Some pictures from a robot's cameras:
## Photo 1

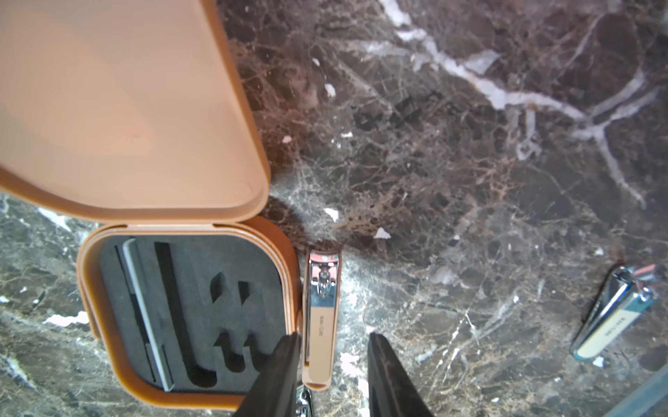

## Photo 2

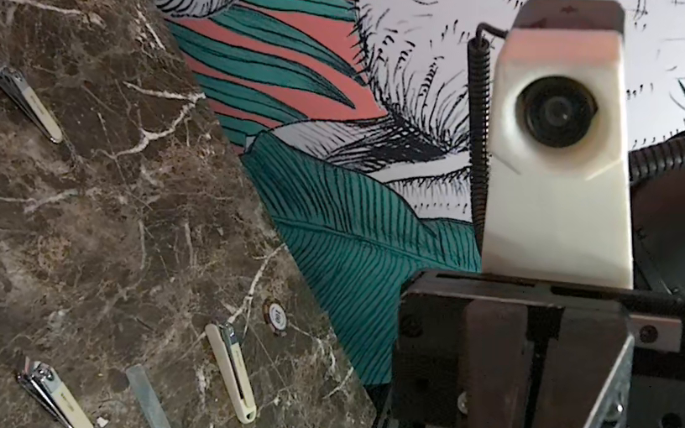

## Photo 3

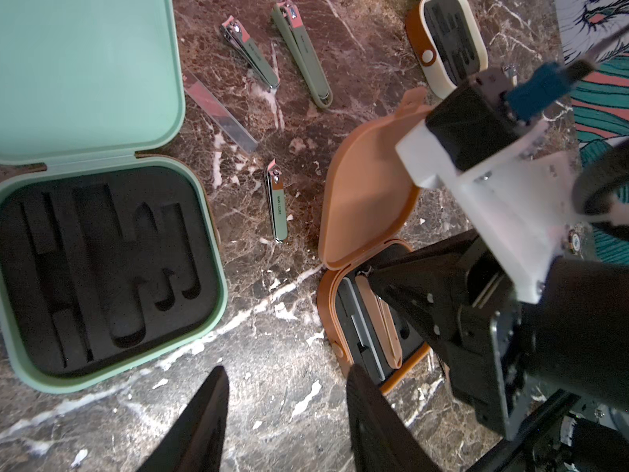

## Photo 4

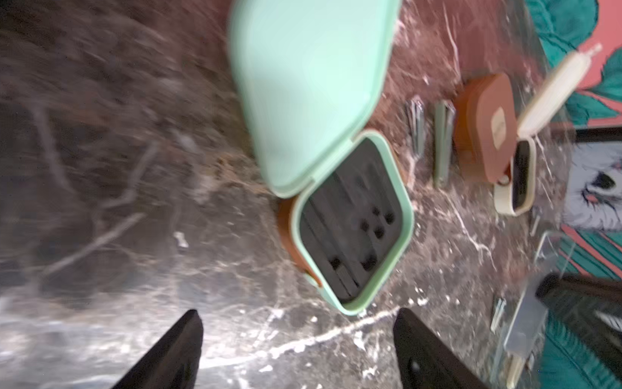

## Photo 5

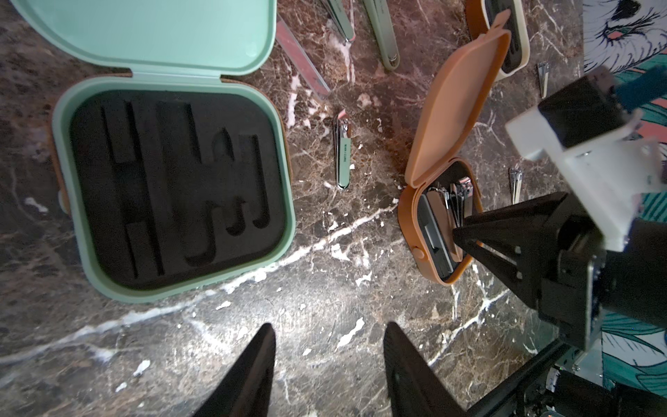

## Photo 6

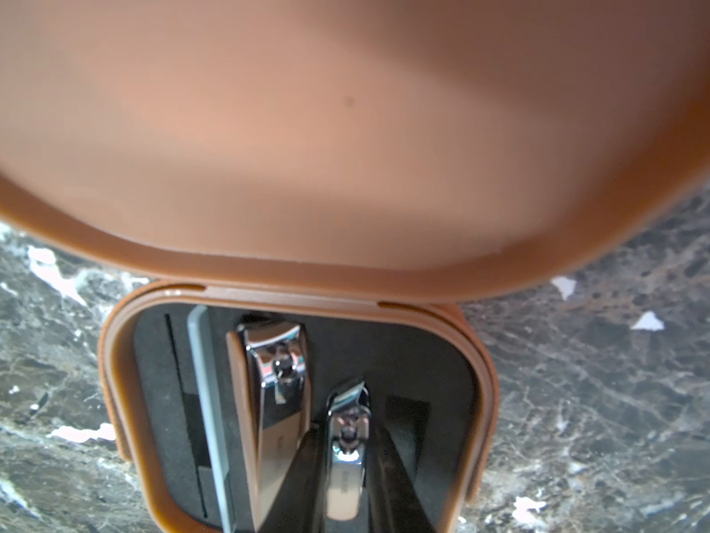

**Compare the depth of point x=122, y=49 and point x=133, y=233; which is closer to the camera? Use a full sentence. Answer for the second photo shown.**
For point x=122, y=49 versus point x=133, y=233, closer to the camera is point x=133, y=233.

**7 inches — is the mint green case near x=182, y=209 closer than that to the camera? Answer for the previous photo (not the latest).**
yes

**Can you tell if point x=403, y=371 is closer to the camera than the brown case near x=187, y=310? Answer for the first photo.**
yes

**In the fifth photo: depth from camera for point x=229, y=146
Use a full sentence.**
Point x=229, y=146 sits 5.8 inches from the camera.

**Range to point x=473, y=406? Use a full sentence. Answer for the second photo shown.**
From where the picture was taken, point x=473, y=406 is about 5.2 inches away.

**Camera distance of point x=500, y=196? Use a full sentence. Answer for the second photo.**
Measured from the camera, point x=500, y=196 is 6.4 inches away.

